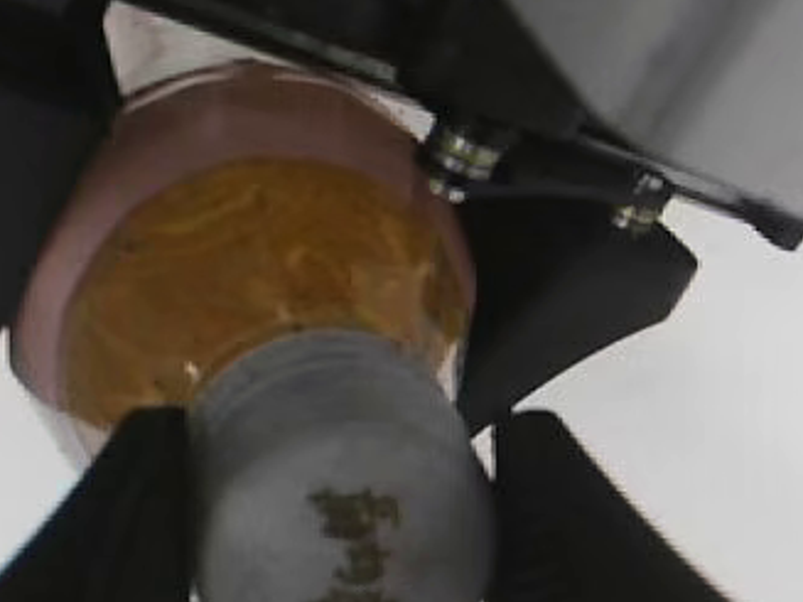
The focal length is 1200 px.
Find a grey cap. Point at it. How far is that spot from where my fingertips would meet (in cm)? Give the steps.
Where the fingertips would meet: at (345, 508), depth ~ 12.1 cm
Grey cap: at (342, 485), depth ~ 10.3 cm
Ahead = object depth - fingertip depth = 10.3 - 12.1 = -1.8 cm
Right of the fingertips ~ 0.0 cm
Down from the fingertips ~ -0.6 cm
Distance = sqrt(ahead**2 + right**2 + down**2) = sqrt((-1.8)**2 + 0.0**2 + (-0.6)**2) = 1.9 cm
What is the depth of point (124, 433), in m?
0.111
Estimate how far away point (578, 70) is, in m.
0.074
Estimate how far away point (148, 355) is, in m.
0.134
